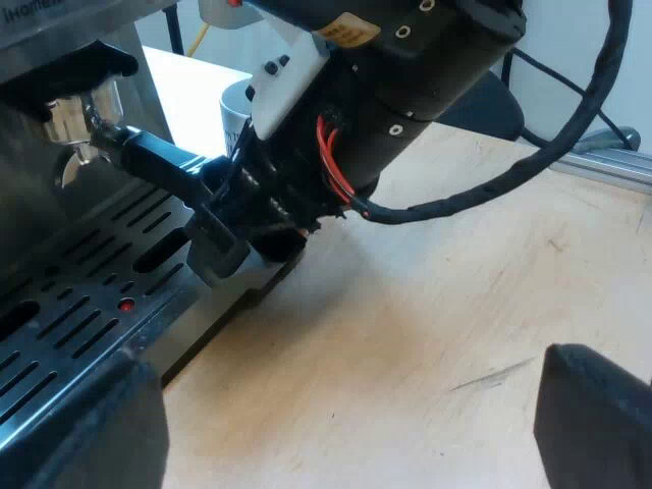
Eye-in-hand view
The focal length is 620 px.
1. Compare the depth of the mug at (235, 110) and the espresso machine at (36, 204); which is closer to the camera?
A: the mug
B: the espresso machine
B
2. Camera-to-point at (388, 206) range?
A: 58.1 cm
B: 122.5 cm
A
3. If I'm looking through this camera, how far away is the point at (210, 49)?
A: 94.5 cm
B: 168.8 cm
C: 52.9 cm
B
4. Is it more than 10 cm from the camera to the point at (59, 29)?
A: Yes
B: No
A
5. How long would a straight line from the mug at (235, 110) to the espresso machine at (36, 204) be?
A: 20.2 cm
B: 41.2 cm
A
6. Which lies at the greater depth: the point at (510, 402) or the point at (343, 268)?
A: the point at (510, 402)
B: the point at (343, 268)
B
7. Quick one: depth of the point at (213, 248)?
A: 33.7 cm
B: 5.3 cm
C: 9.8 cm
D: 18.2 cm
A
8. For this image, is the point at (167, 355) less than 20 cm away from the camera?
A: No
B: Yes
A
